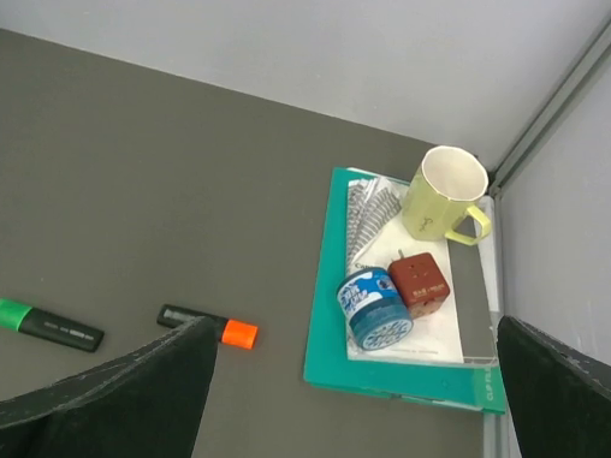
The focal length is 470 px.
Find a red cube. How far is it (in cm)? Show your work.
Position in the image: (416, 285)
Opposite edges: (406, 257), (435, 310)
Size in the image = sqrt((435 - 406)^2 + (310 - 257)^2) = 60 px
Actual size: about 7.1 cm
Distance from the camera = focal length * actual size / size in the image = 470 * 7.1 / 60 = 55.6 cm
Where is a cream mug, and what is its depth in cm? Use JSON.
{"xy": [446, 197], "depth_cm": 53.4}
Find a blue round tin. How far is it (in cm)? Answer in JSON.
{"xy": [374, 308], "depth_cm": 49.7}
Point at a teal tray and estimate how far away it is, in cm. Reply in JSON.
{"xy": [392, 373], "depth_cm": 53.3}
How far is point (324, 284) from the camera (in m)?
0.58
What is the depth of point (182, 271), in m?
0.55
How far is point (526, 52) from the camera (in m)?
0.60
